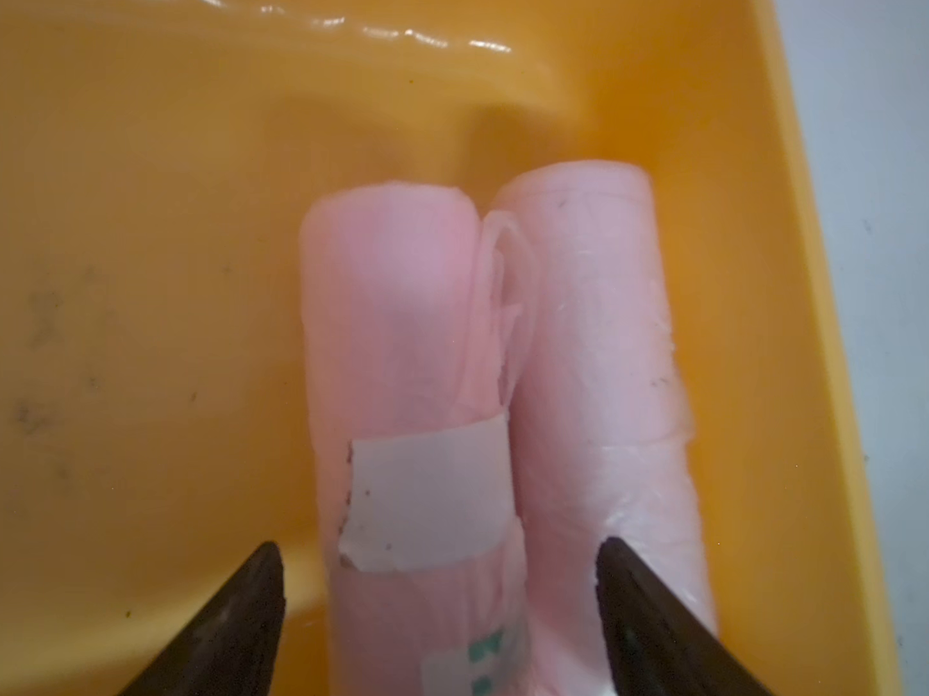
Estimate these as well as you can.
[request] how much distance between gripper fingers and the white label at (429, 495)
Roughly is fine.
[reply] 2 cm
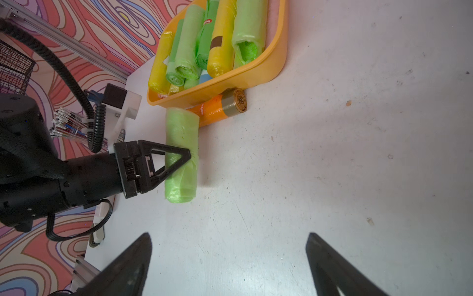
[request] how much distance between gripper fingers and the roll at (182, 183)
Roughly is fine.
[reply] 19 cm
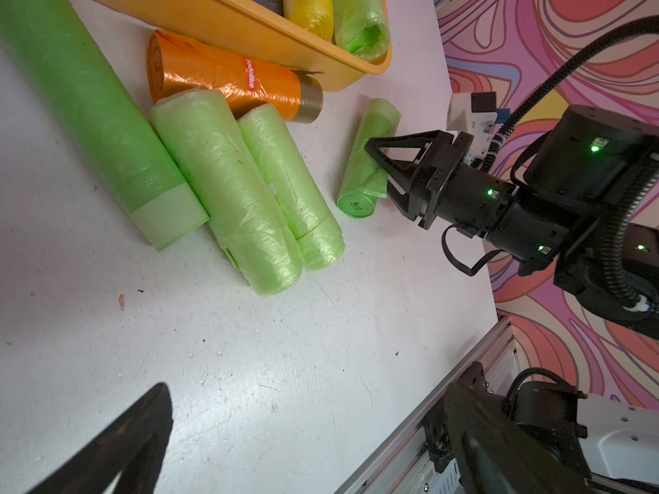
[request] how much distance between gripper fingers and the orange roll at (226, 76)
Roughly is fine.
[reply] 21 cm
